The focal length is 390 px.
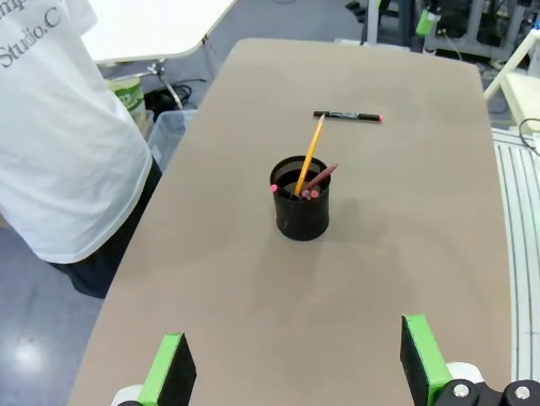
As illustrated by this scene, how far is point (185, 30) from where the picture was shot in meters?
1.020

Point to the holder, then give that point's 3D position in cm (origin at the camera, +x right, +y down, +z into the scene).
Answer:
(301, 202), at (4.1, -0.1, 50.2)

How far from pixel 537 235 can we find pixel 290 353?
0.593 metres

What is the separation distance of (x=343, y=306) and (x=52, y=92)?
1.851 feet

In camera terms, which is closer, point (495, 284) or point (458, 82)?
point (495, 284)

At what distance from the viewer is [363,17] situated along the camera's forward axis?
279.7cm

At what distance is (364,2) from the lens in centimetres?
304.1

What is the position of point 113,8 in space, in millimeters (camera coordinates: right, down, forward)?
(-588, -731, 1245)

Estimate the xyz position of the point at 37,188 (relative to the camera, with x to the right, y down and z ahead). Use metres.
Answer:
(-0.412, -0.031, 0.603)

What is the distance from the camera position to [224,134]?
0.736 meters

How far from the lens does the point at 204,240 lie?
1.960 feet

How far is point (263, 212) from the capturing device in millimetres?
619

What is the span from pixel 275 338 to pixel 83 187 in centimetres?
45.0

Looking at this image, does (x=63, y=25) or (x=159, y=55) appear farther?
(x=159, y=55)

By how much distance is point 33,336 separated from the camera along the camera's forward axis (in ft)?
4.963

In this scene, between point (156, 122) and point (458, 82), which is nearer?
point (458, 82)

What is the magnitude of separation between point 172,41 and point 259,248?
27.78 inches

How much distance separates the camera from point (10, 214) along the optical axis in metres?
0.628
